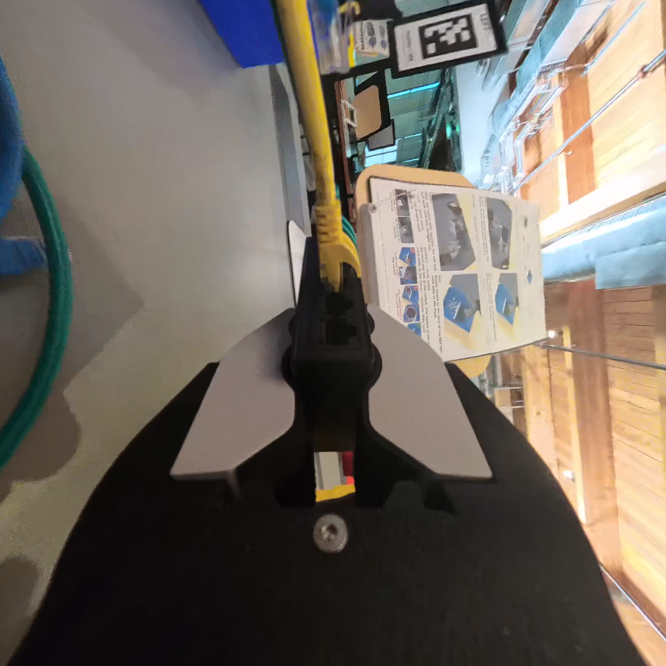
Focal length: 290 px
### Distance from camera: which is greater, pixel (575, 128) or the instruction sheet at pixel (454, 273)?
Pixel (575, 128)

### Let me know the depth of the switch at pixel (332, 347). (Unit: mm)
85 millimetres

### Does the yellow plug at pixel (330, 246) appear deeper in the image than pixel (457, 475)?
Yes

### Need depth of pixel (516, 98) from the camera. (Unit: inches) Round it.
148 inches

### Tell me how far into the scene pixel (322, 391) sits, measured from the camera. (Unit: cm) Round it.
9 centimetres

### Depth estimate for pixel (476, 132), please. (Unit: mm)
4708 millimetres

